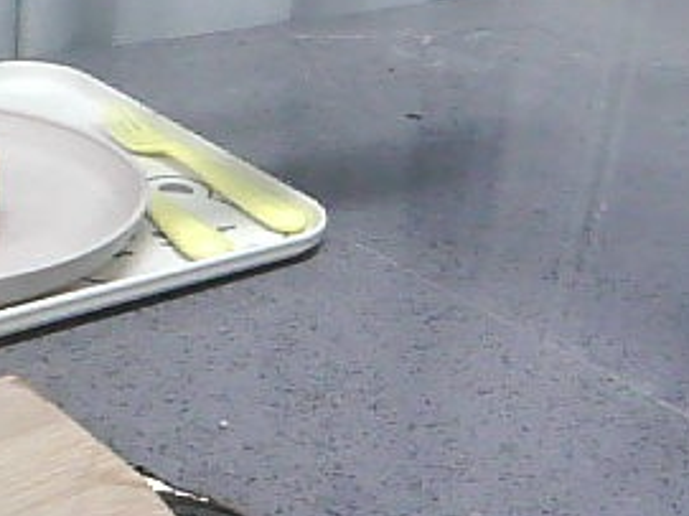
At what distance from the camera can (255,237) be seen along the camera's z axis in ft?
1.971

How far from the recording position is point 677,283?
0.612 m

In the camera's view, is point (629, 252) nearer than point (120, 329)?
No

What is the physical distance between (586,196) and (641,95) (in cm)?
23.1

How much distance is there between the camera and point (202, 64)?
0.848 metres

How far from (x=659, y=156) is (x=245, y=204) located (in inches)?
11.69

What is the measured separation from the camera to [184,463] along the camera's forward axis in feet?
1.440

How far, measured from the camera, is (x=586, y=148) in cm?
78.1

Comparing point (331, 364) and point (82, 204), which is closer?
point (331, 364)

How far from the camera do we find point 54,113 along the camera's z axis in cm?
72.0

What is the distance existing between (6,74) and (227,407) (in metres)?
0.348

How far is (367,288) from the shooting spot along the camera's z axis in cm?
57.5

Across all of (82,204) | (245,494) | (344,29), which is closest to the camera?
(245,494)

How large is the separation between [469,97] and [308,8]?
23.2 centimetres

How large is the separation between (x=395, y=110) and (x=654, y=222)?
0.200 m

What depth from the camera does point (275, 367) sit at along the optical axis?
1.649 feet

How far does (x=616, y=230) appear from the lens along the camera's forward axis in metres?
0.668

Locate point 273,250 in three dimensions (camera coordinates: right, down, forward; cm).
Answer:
(-3.2, -0.3, 57.9)

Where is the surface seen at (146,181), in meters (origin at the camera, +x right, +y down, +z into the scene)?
(-0.091, -0.035, 0.597)

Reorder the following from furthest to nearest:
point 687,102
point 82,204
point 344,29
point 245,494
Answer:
1. point 344,29
2. point 687,102
3. point 82,204
4. point 245,494

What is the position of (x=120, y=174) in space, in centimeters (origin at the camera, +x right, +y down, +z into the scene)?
(-10.7, -4.0, 62.2)

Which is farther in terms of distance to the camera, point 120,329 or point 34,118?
point 34,118

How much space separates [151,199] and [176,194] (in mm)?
18
